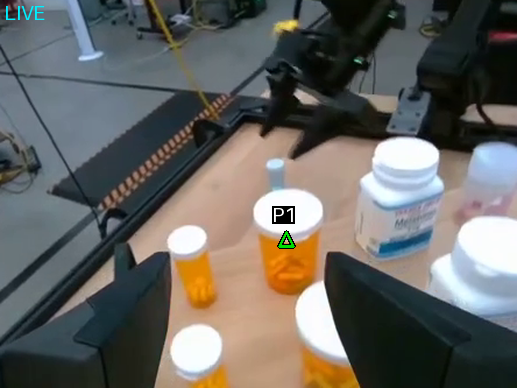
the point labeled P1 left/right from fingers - right 36 millimetres
